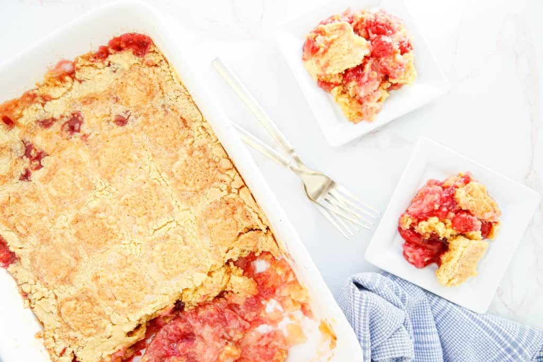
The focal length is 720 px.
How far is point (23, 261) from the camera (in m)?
0.560
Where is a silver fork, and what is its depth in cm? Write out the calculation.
Pixel: (311, 179)
Opposite edges: (211, 63), (365, 228)
Apparent span = sqrt((365 - 211)^2 + (228 - 63)^2) = 226 px
Physical span: about 19.0 cm
Distance from the camera = focal length * physical span / apparent span = 720 * 19.0 / 226 = 60.5 cm
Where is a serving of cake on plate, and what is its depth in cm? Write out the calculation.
Pixel: (450, 227)
Opposite edges: (437, 278), (471, 173)
Apparent span = sqrt((471 - 437)^2 + (278 - 173)^2) = 110 px
Physical span: about 9.1 cm
Distance from the camera = focal length * physical span / apparent span = 720 * 9.1 / 110 = 59.6 cm
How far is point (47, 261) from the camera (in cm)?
55.8
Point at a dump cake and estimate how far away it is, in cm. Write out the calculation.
Pixel: (359, 60)
Opposite edges: (306, 40), (413, 80)
Apparent span = sqrt((413 - 306)^2 + (80 - 40)^2) = 114 px
Physical span: about 9.5 cm
Distance from the camera = focal length * physical span / apparent span = 720 * 9.5 / 114 = 60.0 cm
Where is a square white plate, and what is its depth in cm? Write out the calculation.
Pixel: (498, 248)
Opposite edges: (394, 191), (510, 257)
Apparent span = sqrt((510 - 394)^2 + (257 - 191)^2) = 133 px
Physical span: about 11.3 cm
Distance from the camera = focal length * physical span / apparent span = 720 * 11.3 / 133 = 61.2 cm
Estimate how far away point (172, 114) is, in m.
0.563
